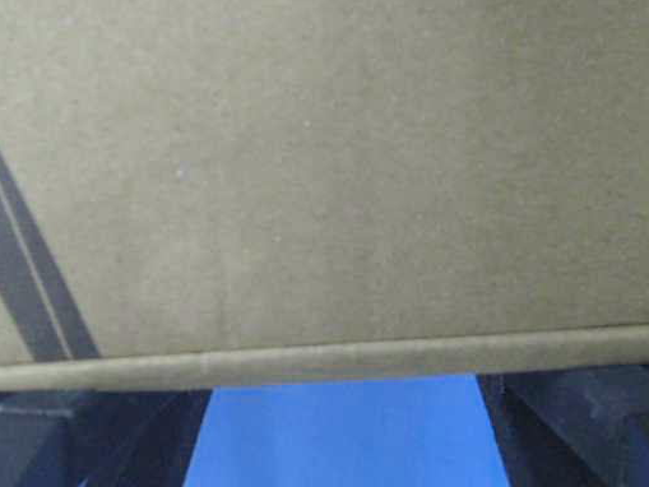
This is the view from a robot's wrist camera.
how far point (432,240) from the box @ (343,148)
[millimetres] approx. 15 millimetres
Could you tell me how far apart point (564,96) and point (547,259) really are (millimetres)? approx. 19 millimetres
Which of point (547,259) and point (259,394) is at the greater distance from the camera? point (259,394)
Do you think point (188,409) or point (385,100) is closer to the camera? point (385,100)
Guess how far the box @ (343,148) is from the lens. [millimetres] approx. 91 millimetres
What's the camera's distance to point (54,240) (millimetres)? approx. 96 millimetres
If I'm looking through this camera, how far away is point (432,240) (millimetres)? approx. 95 millimetres
